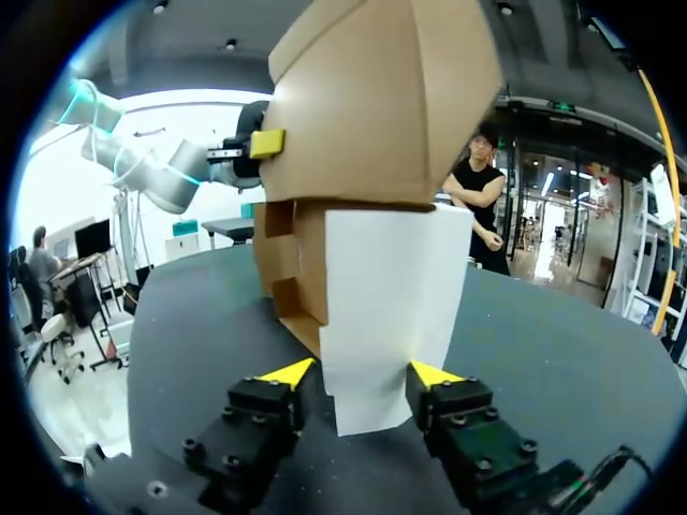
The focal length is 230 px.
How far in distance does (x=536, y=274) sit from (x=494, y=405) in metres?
4.027

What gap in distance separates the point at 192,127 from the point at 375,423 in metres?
3.452

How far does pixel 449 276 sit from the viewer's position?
10.6 cm

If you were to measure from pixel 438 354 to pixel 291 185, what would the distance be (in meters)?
0.157

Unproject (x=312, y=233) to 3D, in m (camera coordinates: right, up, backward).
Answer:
(-0.045, 0.041, -0.215)

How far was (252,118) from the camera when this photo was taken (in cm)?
20.4

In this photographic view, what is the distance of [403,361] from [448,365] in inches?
4.23

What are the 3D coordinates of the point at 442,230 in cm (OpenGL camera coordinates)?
(3.8, 2.1, -9.6)

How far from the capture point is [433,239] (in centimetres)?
9.6

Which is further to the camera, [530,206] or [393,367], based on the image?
[530,206]

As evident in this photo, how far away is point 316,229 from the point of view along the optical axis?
0.210 meters

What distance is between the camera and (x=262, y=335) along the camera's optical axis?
0.746 feet

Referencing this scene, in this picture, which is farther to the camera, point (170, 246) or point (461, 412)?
point (170, 246)

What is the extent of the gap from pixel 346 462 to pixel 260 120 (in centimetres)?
33.8

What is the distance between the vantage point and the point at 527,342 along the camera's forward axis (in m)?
0.212

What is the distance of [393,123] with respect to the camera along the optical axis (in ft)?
0.266

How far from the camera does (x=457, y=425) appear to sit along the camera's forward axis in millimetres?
62

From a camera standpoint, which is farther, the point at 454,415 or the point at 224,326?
the point at 224,326

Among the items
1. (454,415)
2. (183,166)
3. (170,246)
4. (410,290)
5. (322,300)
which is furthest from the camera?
(170,246)

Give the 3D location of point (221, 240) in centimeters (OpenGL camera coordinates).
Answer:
(-159.3, 40.1, -223.8)

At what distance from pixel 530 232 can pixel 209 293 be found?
5.500 meters

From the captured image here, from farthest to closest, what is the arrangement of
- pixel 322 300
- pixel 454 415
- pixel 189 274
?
1. pixel 189 274
2. pixel 322 300
3. pixel 454 415

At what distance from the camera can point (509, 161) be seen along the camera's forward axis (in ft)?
6.153
